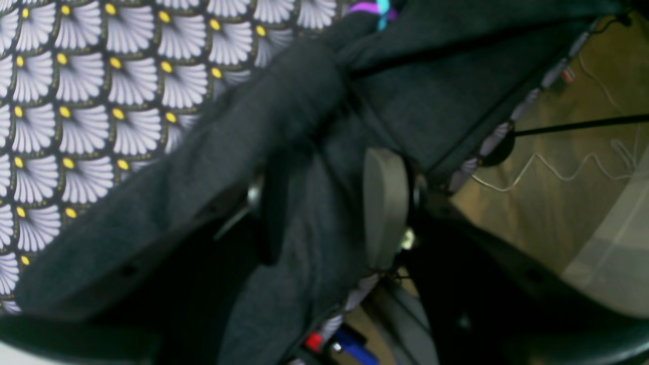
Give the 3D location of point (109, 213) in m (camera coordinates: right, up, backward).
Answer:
(-0.120, -0.015, -0.149)

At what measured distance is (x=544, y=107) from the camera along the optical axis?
1050 mm

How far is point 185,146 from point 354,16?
0.125m

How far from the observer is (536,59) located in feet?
0.619

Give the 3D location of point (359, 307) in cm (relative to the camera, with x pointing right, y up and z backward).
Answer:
(2.1, -9.0, -20.1)

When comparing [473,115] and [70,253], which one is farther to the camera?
[473,115]

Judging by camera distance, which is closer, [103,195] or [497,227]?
[103,195]

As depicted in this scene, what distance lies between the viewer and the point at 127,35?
150mm

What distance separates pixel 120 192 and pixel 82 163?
0.084 ft

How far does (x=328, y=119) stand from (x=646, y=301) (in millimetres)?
1333

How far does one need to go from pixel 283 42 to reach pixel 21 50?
13.8 cm

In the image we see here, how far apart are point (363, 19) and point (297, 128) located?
0.076 metres

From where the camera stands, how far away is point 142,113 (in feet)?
0.506

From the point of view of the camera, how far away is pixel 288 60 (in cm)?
15.5

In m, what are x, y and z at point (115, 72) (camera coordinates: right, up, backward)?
(-0.118, 0.062, -0.150)

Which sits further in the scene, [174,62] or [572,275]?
[572,275]

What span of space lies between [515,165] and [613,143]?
0.507m

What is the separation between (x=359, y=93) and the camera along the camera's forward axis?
16.8 centimetres

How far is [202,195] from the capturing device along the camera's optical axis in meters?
0.155

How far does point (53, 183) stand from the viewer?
0.148 metres

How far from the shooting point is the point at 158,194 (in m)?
0.154
